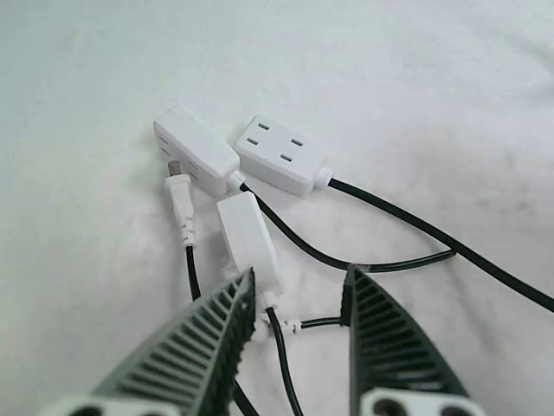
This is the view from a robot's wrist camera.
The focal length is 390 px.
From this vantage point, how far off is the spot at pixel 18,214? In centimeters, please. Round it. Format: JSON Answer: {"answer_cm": 20}
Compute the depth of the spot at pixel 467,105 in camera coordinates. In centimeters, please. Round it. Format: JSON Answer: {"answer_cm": 22}
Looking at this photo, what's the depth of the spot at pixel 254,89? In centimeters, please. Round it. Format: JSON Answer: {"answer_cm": 23}
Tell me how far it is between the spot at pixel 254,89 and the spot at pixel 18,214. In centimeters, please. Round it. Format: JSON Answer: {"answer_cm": 14}
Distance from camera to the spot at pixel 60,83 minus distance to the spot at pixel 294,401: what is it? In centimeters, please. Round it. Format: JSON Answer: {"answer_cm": 8}
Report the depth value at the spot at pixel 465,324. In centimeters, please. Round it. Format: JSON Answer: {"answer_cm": 17}
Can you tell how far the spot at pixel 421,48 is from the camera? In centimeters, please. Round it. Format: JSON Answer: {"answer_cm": 24}
